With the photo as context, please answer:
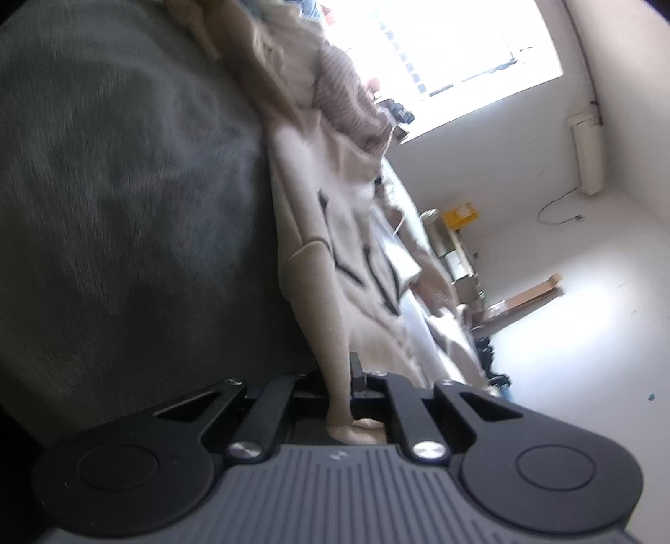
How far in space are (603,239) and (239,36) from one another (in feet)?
9.628

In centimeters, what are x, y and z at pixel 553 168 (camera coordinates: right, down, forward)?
(202.0, -110.4, 225.0)

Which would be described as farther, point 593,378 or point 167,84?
point 593,378

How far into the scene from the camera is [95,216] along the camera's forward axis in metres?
0.103

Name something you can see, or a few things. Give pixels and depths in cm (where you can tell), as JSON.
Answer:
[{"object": "beige zip hoodie", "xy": [335, 234]}, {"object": "grey bed", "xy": [125, 188], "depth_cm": 12.0}]

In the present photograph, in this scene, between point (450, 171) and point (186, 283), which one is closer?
point (186, 283)

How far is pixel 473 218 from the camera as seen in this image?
2397 millimetres

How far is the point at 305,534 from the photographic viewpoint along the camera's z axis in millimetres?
41

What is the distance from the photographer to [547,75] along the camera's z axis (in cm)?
171.7

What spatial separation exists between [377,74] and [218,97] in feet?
8.894

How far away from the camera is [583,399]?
1.440 meters

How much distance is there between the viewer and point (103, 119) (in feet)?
0.356

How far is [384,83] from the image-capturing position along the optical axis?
7.597 feet

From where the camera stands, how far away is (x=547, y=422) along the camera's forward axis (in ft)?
0.208

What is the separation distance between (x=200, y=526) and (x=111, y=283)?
0.353ft

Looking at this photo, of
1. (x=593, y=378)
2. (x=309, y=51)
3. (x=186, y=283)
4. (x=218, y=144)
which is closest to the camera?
(x=186, y=283)

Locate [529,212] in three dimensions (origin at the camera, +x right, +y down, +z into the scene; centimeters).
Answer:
(188.8, -72.7, 257.9)

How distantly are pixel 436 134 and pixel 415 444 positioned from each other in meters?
2.517
